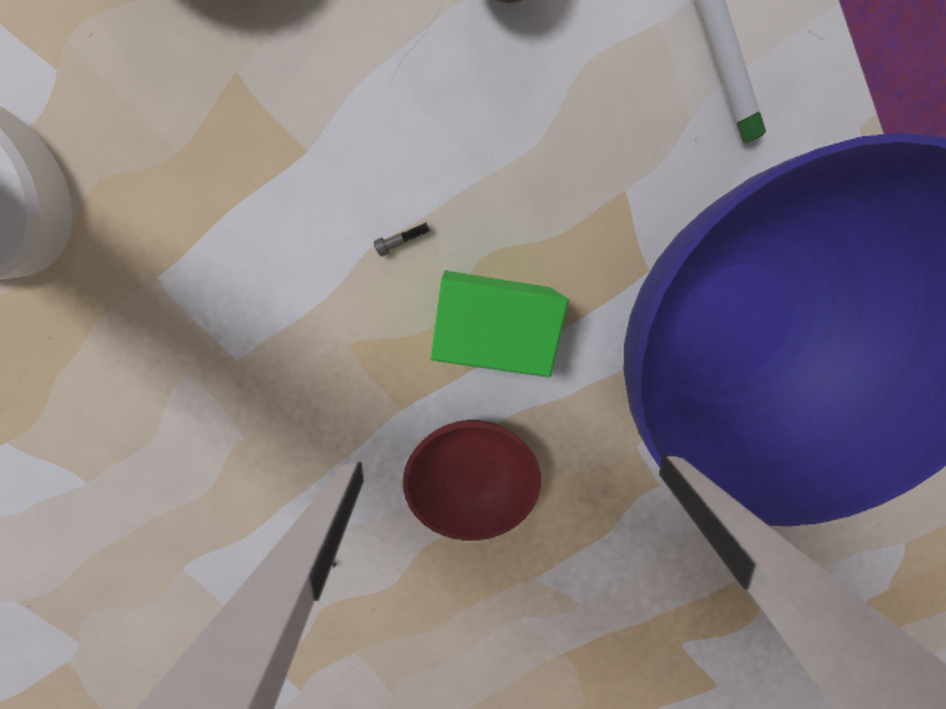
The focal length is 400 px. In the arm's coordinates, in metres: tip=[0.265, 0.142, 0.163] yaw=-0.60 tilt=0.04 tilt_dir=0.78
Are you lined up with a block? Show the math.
Block: at (497, 324)
Spot straight below the gripper: (486, 343)
Gap right in the image ≈ 0.006 m
Gap up in the image ≈ 0.009 m
Image right, in the arm's axes = (cos(yaw), sin(yaw)) = (cos(-0.60), sin(-0.60)) = (0.825, -0.565)
Image up, in the arm's axes = (-sin(yaw), cos(yaw)) = (0.565, 0.825)
Move = gap right * image right + gap up * image up = 0.006 * (0.825, -0.565) + 0.009 * (0.565, 0.825) = (0.010, 0.004) m
New position = tip + move = (0.265, 0.142) + (0.010, 0.004) = (0.275, 0.146) m
Length of the move = sqrt(0.010^2 + 0.004^2) = 0.011 m
Lined up (within 0.02 m)? 0.011 < 0.02, so yes
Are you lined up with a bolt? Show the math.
Bolt: at (399, 238)
Spot straight below the gripper: (486, 343)
Gap right in the image ≈ -0.044 m
Gap up in the image ≈ 0.049 m
Image right, in the arm's axes = (cos(yaw), sin(yaw)) = (cos(-0.60), sin(-0.60)) = (0.825, -0.565)
Image up, in the arm's axes = (-sin(yaw), cos(yaw)) = (0.565, 0.825)
Move = gap right * image right + gap up * image up = -0.044 * (0.825, -0.565) + 0.049 * (0.565, 0.825) = (-0.009, 0.065) m
New position = tip + move = (0.265, 0.142) + (-0.009, 0.065) = (0.256, 0.207) m
Length of the move = sqrt((-0.009)^2 + 0.065^2) = 0.066 m
Lined up (within 0.02 m)? 0.066 >= 0.02, so no
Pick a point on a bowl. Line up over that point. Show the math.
Bowl: at (472, 480)
Spot straight below the gripper: (486, 343)
Gap right in the image ≈ -0.008 m
Gap up in the image ≈ -0.106 m
Image right, in the arm's axes = (cos(yaw), sin(yaw)) = (cos(-0.60), sin(-0.60)) = (0.825, -0.565)
Image up, in the arm's axes = (-sin(yaw), cos(yaw)) = (0.565, 0.825)
Move = gap right * image right + gap up * image up = -0.008 * (0.825, -0.565) + (-0.106) * (0.565, 0.825) = (-0.066, -0.083) m
New position = tip + move = (0.265, 0.142) + (-0.066, -0.083) = (0.199, 0.059) m
Length of the move = sqrt((-0.066)^2 + (-0.083)^2) = 0.106 m
Lined up already (within 0.02 m)? 0.106 >= 0.02, so no
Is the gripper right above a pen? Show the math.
Pen: at (732, 68)
Spot straight below the gripper: (486, 343)
Gap right in the image ≈ 0.120 m
Gap up in the image ≈ 0.123 m
Image right, in the arm's axes = (cos(yaw), sin(yaw)) = (cos(-0.60), sin(-0.60)) = (0.825, -0.565)
Image up, in the arm's axes = (-sin(yaw), cos(yaw)) = (0.565, 0.825)
Move = gap right * image right + gap up * image up = 0.120 * (0.825, -0.565) + 0.123 * (0.565, 0.825) = (0.168, 0.034) m
New position = tip + move = (0.265, 0.142) + (0.168, 0.034) = (0.433, 0.176) m
Length of the move = sqrt(0.168^2 + 0.034^2) = 0.171 m
Lined up (within 0.02 m)? 0.171 >= 0.02, so no
